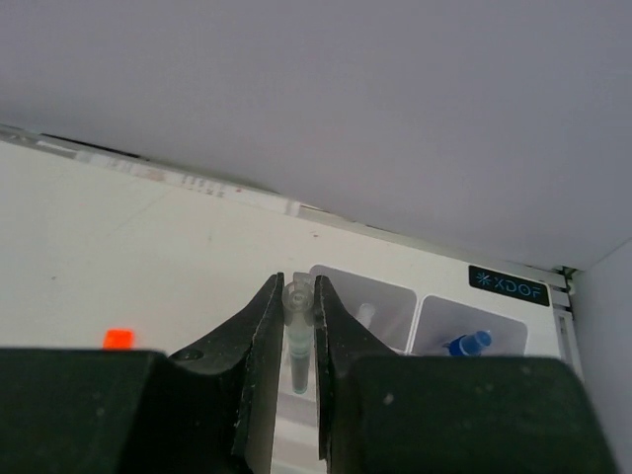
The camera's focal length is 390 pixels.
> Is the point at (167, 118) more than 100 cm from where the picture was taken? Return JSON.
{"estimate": false}
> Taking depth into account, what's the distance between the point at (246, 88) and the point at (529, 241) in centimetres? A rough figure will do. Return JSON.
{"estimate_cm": 41}
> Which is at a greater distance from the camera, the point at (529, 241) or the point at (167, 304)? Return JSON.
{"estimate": "point at (529, 241)"}
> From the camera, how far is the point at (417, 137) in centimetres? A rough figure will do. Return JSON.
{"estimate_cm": 43}
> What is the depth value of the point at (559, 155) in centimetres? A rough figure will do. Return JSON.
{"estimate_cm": 41}
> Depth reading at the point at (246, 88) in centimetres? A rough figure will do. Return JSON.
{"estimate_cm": 42}
